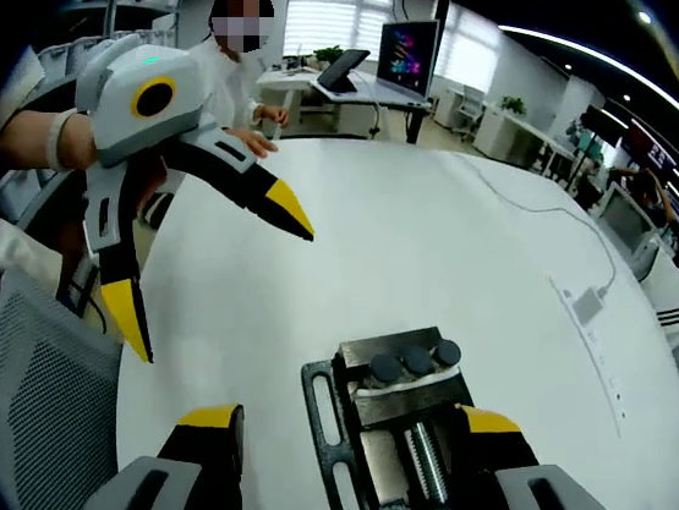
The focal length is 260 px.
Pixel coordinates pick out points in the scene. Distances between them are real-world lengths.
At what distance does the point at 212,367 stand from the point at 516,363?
11.83 inches

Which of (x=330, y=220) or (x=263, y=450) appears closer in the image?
(x=263, y=450)

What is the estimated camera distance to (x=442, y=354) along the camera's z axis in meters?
0.148

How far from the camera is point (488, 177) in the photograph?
553 millimetres

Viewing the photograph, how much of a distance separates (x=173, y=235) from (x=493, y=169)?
2.500ft

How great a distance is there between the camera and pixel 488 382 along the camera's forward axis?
19.6cm

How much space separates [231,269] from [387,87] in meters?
0.783

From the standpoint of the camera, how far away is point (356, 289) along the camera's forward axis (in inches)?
10.27

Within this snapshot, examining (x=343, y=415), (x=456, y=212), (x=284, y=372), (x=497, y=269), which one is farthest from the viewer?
(x=456, y=212)

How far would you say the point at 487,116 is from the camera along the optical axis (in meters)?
3.044

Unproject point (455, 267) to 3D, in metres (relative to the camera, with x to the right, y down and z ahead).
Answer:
(0.146, 0.013, 0.302)

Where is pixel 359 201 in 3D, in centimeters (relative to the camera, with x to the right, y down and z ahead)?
(2.9, -8.0, 37.9)

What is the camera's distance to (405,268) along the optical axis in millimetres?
290

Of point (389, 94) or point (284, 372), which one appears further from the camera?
point (389, 94)

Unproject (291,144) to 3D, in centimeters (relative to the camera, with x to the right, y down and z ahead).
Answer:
(-10.3, -24.2, 52.3)

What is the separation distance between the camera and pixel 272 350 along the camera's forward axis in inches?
8.01

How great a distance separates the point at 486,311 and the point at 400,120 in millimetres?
3754

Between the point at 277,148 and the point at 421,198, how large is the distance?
0.304 meters

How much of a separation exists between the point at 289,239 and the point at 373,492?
268 mm

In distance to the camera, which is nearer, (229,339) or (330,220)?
(229,339)

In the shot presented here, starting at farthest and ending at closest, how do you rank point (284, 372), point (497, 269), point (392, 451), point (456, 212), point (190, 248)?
point (456, 212) → point (497, 269) → point (190, 248) → point (284, 372) → point (392, 451)

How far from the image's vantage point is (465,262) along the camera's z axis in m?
0.312

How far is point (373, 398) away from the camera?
0.469 ft
